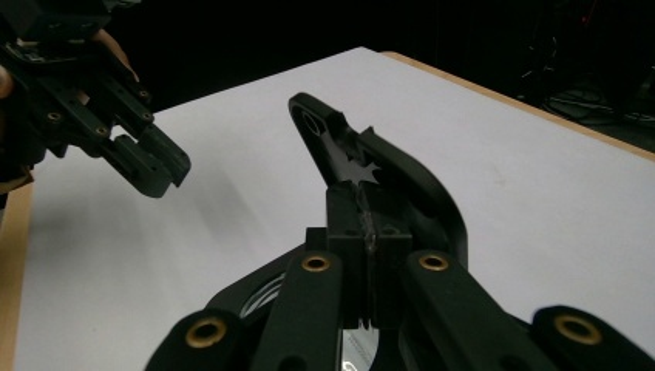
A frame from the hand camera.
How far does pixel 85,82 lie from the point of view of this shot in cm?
Approx. 22.2 cm.
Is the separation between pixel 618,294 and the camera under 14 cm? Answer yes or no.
No.
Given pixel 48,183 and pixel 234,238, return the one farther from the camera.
Pixel 48,183.
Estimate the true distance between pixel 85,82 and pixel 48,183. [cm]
Approx. 19.3 cm.
